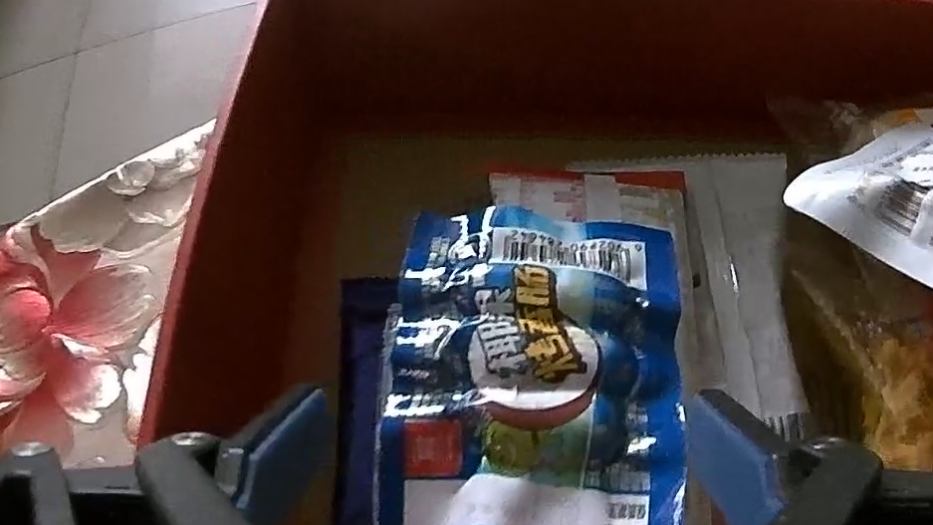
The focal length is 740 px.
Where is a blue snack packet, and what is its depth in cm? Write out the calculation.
Pixel: (531, 415)
Edges: (385, 380), (680, 391)
Size in pixels = sqrt((680 - 385)^2 + (391 - 380)^2) = 295 px
Actual size: about 6.7 cm
Depth = focal length * actual size / size in pixels = 740 * 6.7 / 295 = 16.8 cm
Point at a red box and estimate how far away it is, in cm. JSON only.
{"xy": [376, 92], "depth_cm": 24.4}
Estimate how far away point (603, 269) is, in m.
0.179
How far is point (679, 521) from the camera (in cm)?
14.3
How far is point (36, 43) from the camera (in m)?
0.690
